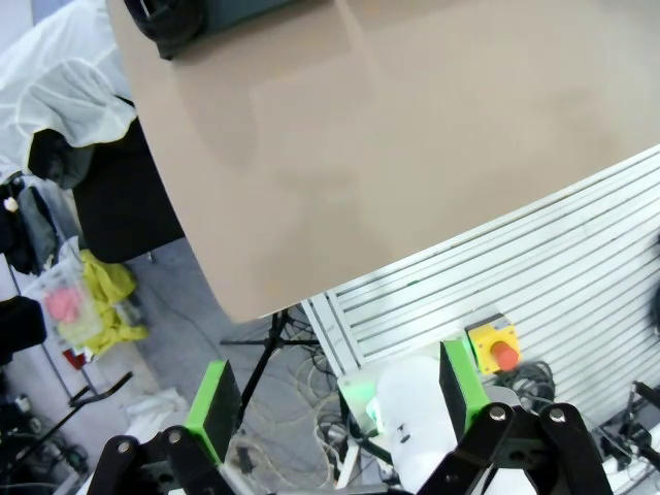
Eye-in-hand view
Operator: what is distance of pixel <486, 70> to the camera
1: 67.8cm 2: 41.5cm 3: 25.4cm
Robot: 2: 41.5cm
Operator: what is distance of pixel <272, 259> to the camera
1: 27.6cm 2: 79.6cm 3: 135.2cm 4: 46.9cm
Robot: 4: 46.9cm
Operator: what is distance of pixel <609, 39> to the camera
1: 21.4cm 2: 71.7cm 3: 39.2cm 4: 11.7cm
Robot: 3: 39.2cm
